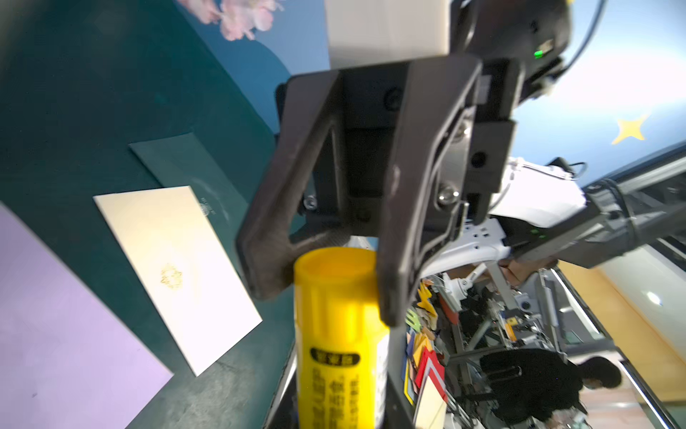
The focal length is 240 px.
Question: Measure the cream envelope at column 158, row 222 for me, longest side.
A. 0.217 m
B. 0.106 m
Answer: A.

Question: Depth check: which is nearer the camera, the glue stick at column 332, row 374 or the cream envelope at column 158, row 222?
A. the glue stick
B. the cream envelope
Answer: A.

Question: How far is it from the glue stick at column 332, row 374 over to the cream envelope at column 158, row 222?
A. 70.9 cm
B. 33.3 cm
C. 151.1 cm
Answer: B.

